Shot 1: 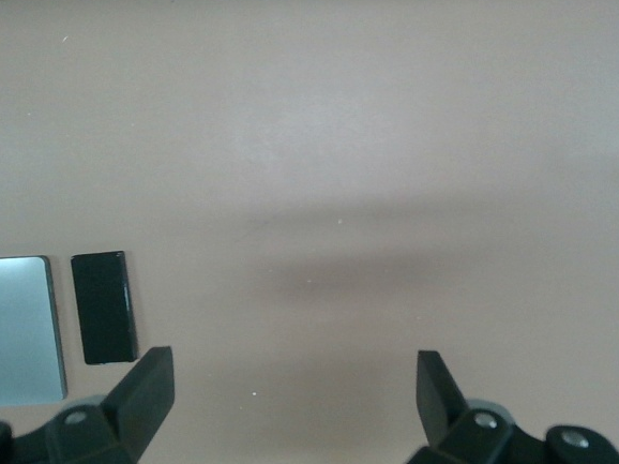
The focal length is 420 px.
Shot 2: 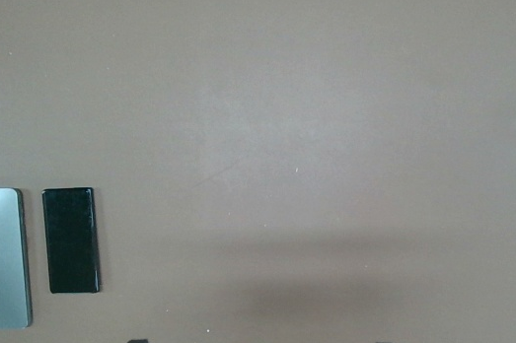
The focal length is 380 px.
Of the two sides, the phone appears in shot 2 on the left.
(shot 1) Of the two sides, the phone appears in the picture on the left.
